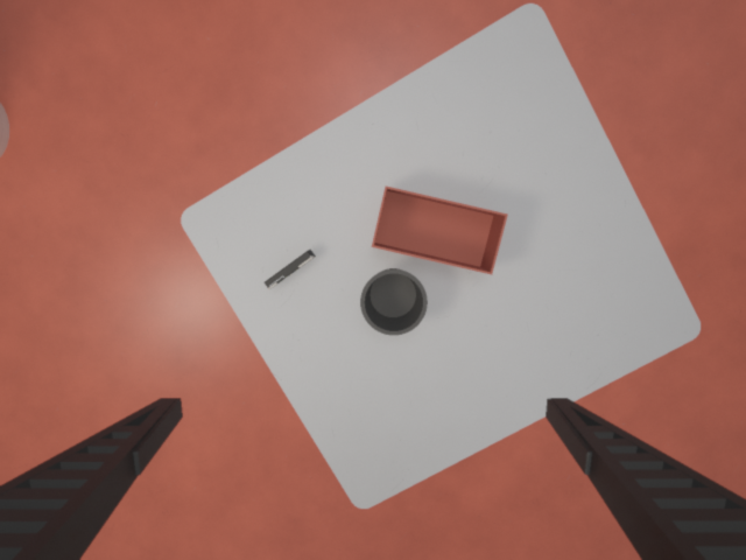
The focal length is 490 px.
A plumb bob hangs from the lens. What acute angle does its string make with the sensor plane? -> 82 deg
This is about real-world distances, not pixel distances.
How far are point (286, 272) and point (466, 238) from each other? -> 18.8 cm
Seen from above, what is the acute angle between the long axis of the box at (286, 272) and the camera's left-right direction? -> 36 deg
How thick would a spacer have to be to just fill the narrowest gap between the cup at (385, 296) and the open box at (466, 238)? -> 1.5 cm
